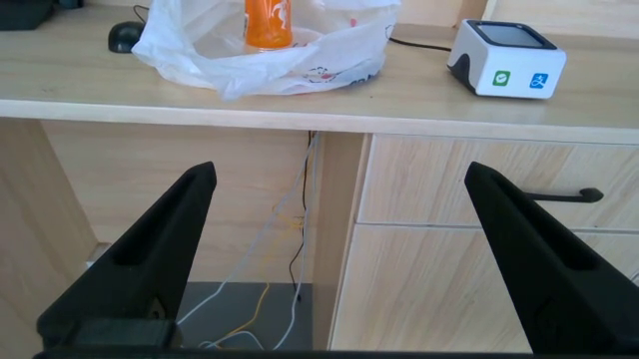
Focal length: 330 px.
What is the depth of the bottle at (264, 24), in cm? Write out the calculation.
Physical size ≈ 6.1 cm
Edge pixels: (245, 25), (290, 24)
Size in the image = sqrt((290 - 245)^2 + (25 - 24)^2) = 45 px
Distance = focal length * physical size / size in the image = 330 * 6.1 / 45 = 44.7 cm
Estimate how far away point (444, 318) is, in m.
0.570
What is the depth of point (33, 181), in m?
0.833
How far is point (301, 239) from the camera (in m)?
1.096
